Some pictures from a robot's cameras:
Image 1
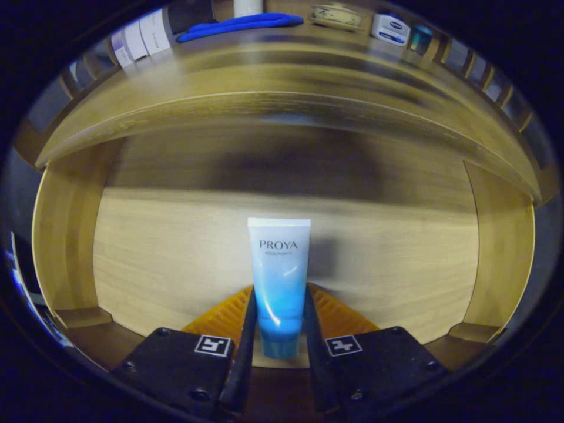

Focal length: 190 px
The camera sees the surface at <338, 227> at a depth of 149mm.
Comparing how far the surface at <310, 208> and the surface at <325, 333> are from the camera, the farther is the surface at <310, 208>.
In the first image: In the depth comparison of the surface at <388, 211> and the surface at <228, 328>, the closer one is the surface at <228, 328>.
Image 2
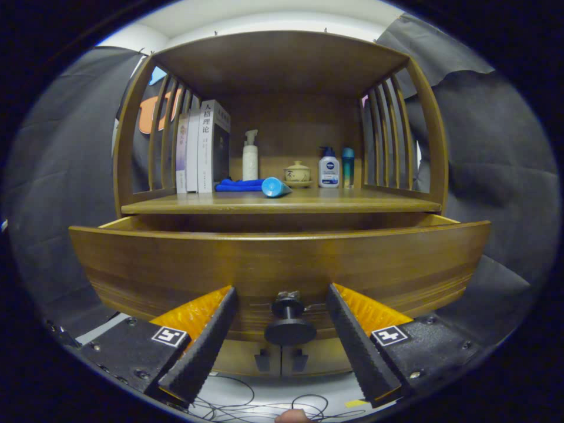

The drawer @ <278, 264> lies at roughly 142mm from the camera.
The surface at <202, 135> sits 418mm from the camera.
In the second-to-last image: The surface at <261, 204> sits 154mm from the camera.
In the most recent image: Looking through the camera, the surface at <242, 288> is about 146mm away.
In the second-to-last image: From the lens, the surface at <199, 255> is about 143mm away.
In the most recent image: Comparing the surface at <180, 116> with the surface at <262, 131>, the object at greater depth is the surface at <262, 131>.
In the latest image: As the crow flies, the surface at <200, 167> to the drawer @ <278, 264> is 406mm.
